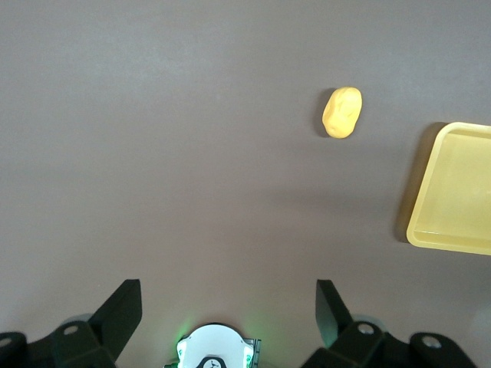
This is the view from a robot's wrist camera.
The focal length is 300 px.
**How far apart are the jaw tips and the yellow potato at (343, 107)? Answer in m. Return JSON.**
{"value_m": 0.450}

